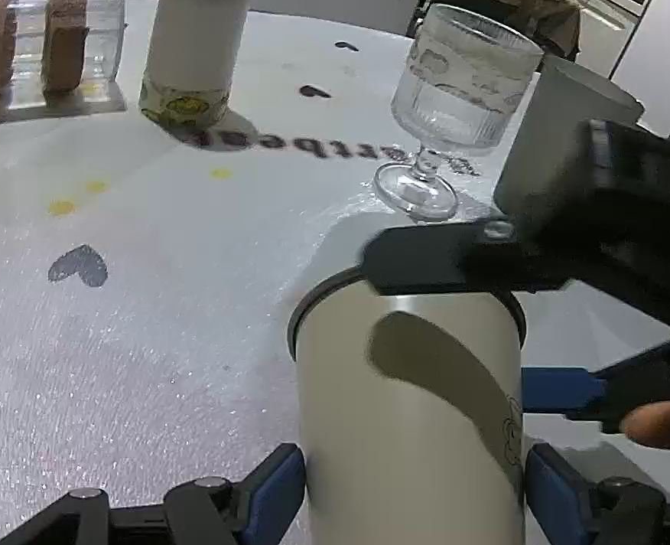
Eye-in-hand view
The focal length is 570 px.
From the camera's viewpoint, is the spot @ [195, 48] closer in than the cream cup @ [409, 438]? True or false?
false
Please tell me the depth of the white table @ [34, 377] as seen from the camera. (Unit: m) Reply in plain English.
Looks like 0.192 m.
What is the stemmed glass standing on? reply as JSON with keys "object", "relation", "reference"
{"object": "stemmed glass", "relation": "on", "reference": "table"}
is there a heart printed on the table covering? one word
Yes
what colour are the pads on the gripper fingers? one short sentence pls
The gripper pads are dark blue.
Can you measure the spot @ [195, 48] to the spot at pixel [35, 396] (m)? Reply in plain English.
The distance is about 0.241 m.
